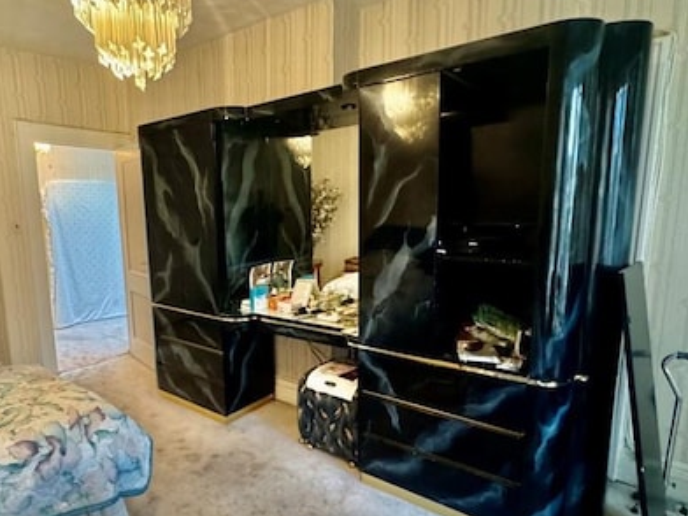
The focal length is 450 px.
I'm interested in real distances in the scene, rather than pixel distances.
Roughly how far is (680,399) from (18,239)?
4138 mm

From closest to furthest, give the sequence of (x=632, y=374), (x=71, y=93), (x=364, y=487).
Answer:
(x=632, y=374)
(x=364, y=487)
(x=71, y=93)

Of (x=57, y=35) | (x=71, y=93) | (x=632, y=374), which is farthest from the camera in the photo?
(x=71, y=93)

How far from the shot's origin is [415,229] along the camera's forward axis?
2100 millimetres

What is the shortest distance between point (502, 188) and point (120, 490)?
7.22ft

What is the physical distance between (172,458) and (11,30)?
301cm

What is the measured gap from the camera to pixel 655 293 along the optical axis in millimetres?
2358

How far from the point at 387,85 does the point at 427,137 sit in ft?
1.00

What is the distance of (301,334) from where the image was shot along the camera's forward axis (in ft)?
8.68

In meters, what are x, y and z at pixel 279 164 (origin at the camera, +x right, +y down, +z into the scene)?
(-0.46, -0.62, 3.05)

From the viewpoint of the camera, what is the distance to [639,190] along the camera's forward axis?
2282mm

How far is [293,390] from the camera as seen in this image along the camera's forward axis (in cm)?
325

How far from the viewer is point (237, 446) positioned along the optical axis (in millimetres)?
2646

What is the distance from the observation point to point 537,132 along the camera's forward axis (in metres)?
2.26

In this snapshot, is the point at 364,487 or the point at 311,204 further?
the point at 311,204

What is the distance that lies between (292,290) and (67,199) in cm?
407

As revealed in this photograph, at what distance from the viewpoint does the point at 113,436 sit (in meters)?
1.72

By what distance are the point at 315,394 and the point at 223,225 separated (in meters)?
1.16

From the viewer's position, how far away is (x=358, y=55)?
2941 millimetres

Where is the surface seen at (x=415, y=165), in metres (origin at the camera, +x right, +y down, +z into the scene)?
(0.28, -0.39, 2.07)

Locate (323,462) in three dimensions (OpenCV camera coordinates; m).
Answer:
(-0.14, 1.17, 2.54)

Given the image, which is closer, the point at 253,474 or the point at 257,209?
the point at 253,474
